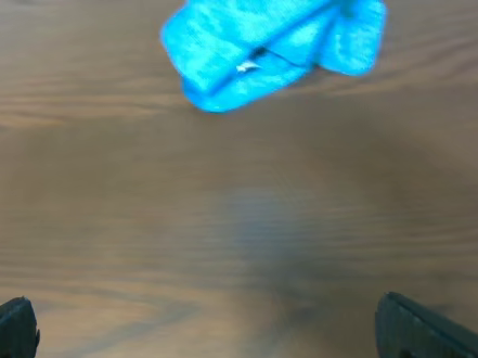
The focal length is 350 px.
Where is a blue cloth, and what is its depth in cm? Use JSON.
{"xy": [246, 45], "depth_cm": 29.4}
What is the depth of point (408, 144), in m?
0.27
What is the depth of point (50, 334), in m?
0.25
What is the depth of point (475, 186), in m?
0.24
